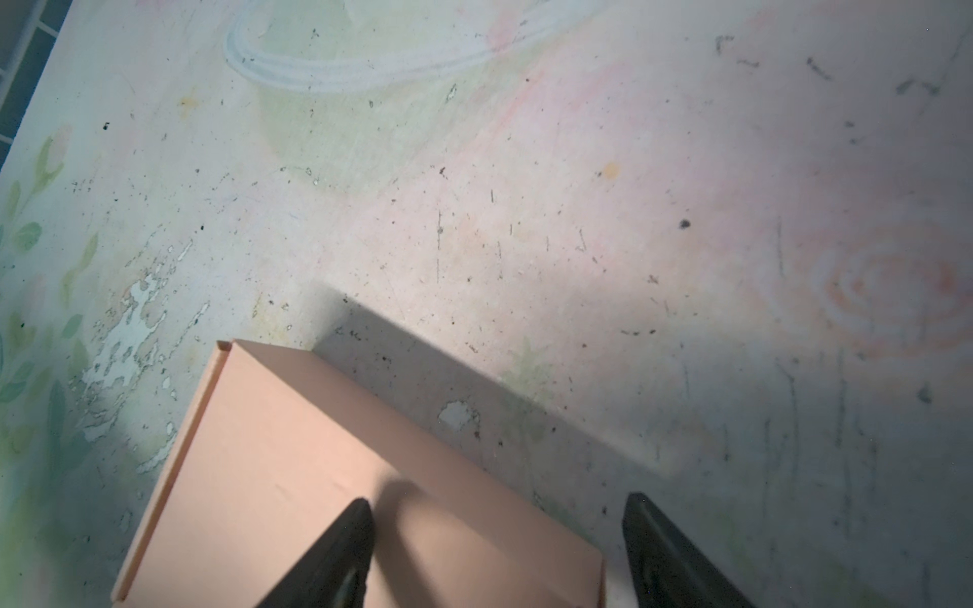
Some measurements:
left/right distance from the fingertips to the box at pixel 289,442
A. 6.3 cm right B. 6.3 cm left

B. 6.3 cm left

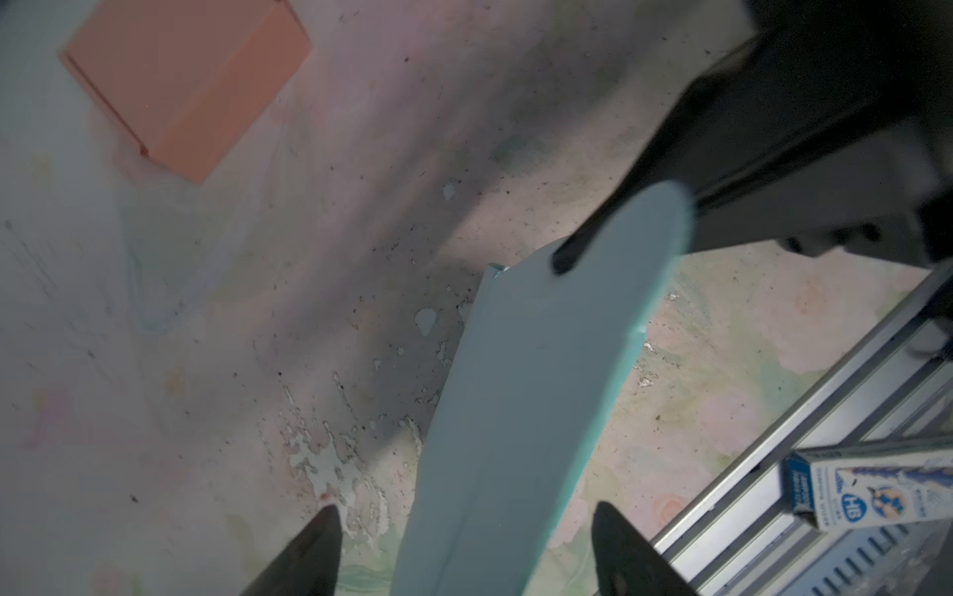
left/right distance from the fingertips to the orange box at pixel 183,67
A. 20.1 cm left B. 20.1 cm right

A. 20.1 cm left

